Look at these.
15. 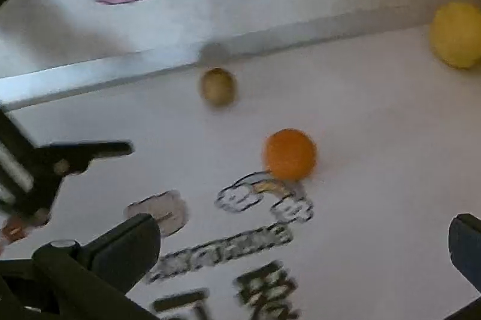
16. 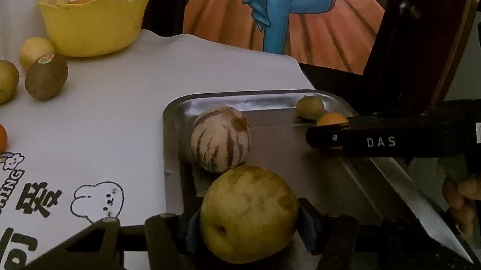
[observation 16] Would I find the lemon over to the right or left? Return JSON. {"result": "left"}
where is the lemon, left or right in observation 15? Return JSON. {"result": "right"}
